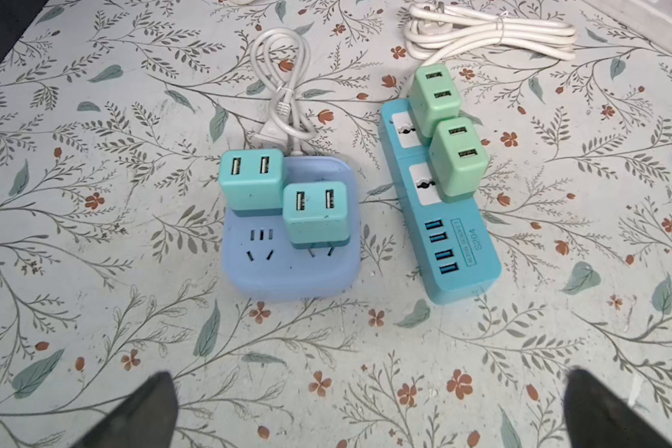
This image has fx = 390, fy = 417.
To centre the long blue strip seen at (459,261) in view, should the wrist camera pan left or right? Answer: right
If someone behind the camera can't find the long blue strip seen at (459,261), should I say check to the left or right of the square blue block seen at (258,259)? Answer: right
